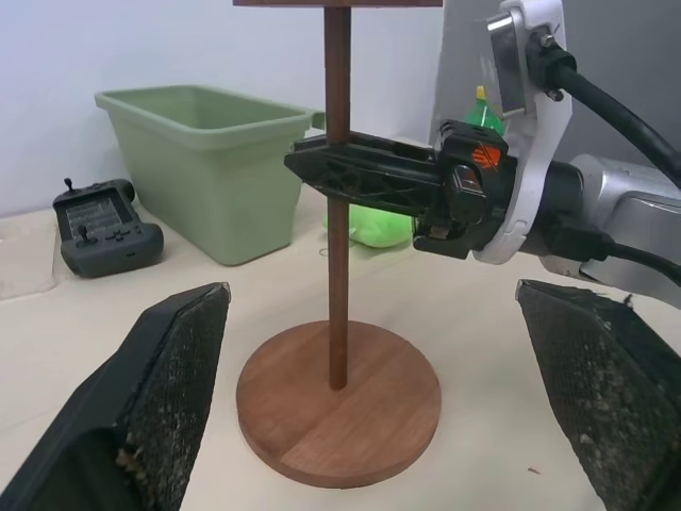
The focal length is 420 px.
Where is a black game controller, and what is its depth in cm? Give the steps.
Location: (101, 224)
Endpoints: (61, 237), (142, 221)
Size in pixels = sqrt((142 - 61)**2 + (237 - 221)**2) = 83 px
Real size ~ 9.1 cm
Distance from the camera = focal length * real size / size in pixels = 420 * 9.1 / 83 = 46.0 cm
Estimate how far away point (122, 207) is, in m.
0.493
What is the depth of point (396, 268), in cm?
44.5
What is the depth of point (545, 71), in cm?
14.5
